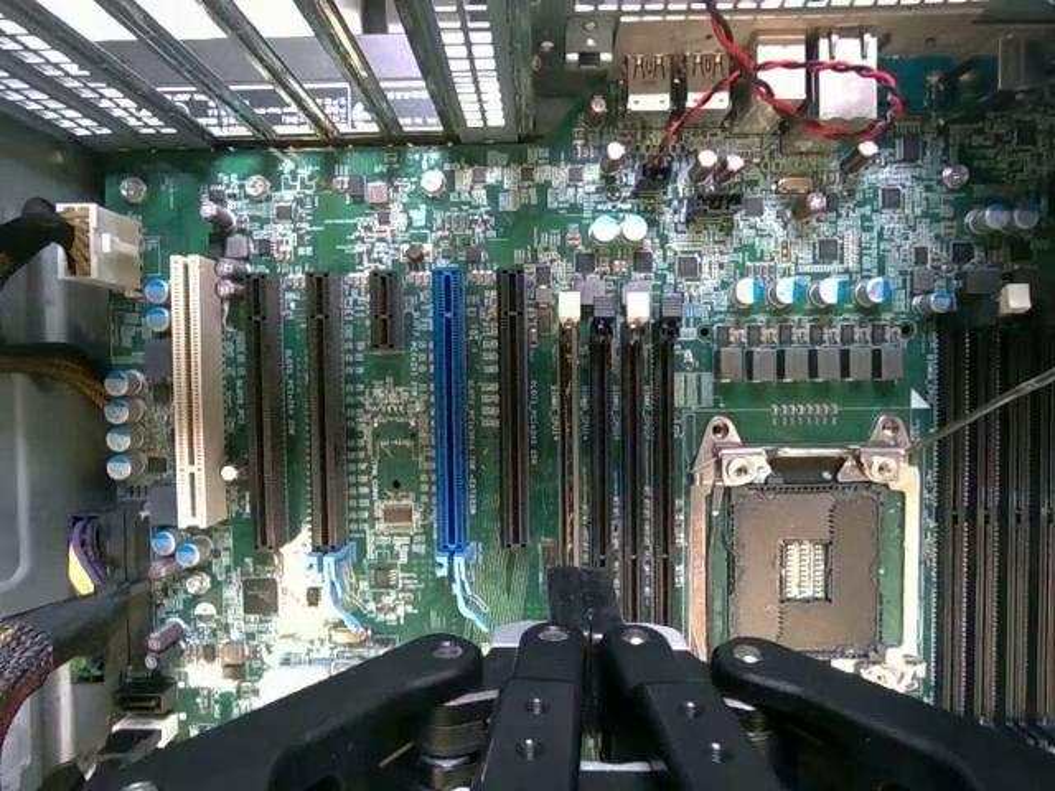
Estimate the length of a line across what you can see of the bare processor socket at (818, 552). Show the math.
True span ≈ 7.6 cm
Edges: (689, 552), (917, 552)
Span in the image = 917 - 689 = 228 px
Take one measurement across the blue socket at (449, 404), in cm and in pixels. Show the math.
True span ≈ 9.1 cm
Edges: (448, 266), (452, 554)
Span in the image = √((452 - 448)² + (554 - 266)²) = 288 px
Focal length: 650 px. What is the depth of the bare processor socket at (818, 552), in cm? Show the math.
Depth = focal length · true span / span in the image = 650 · 7.6 / 228 = 21.7 cm
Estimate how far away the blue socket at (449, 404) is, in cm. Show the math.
Depth = focal length · true span / span in the image = 650 · 9.1 / 288 = 20.5 cm
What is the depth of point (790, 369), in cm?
20.8
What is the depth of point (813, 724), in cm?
9.1
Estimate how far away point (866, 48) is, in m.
0.179
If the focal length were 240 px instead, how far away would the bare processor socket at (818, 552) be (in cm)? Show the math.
Depth = focal length · true span / span in the image = 240 · 7.6 / 228 = 8.0 cm
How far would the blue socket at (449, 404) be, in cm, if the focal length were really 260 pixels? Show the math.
Depth = focal length · true span / span in the image = 260 · 9.1 / 288 = 8.2 cm
